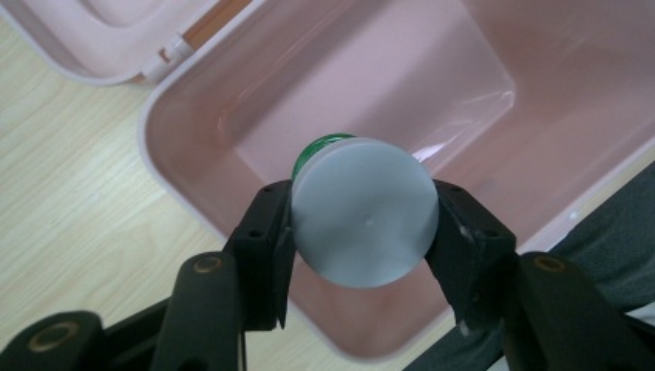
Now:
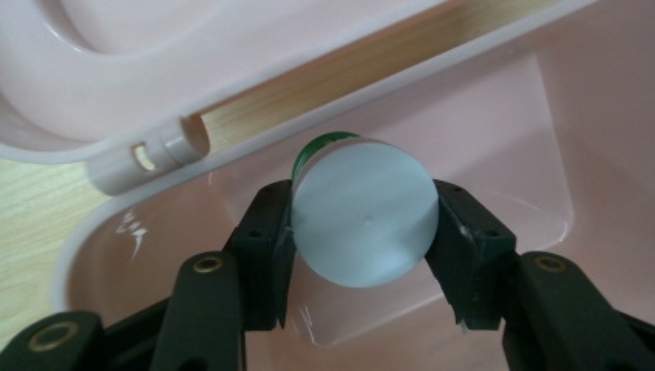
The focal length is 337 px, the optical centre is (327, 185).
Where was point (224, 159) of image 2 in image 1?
[206, 50]
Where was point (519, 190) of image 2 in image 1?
[461, 75]
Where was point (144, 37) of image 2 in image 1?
[146, 13]
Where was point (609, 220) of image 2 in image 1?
[535, 72]
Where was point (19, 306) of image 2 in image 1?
[114, 270]
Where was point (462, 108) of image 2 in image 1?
[391, 23]
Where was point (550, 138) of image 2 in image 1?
[471, 25]
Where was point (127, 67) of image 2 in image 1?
[142, 29]
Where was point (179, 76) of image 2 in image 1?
[172, 24]
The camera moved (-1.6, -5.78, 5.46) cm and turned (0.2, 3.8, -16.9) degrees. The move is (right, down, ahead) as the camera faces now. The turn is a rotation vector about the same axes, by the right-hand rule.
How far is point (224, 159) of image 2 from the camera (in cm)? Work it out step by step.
Match in image 1: (206, 50)
Lens distortion: small
With the camera's turn undone = (206, 50) rotated by (-0.2, -3.8, 16.9) degrees = (226, 15)
Disparity in y = 15 - 159 = -144 px
Pixels from centre = 15 - 185 = -170 px
Depth = (focal length * move down - pixels from centre * move ahead) / disparity = (337 * (-5.78) - (-170) * 5.46) / (-144) = (-1947.86 - (-928.2)) / (-144) = -1019.66 / (-144) = 7.1 cm
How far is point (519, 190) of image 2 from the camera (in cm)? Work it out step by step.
Match in image 1: (461, 75)
Lens distortion: small
With the camera's turn undone = (461, 75) rotated by (-0.2, -3.8, 16.9) degrees = (461, 118)
Disparity in y = 118 - 190 = -72 px
Pixels from centre = 118 - 185 = -67 px
Depth = (focal length * move down - pixels from centre * move ahead) / disparity = (337 * (-5.78) - (-67) * 5.46) / (-72) = (-1947.86 - (-365.82)) / (-72) = -1582.04 / (-72) = 22.0 cm
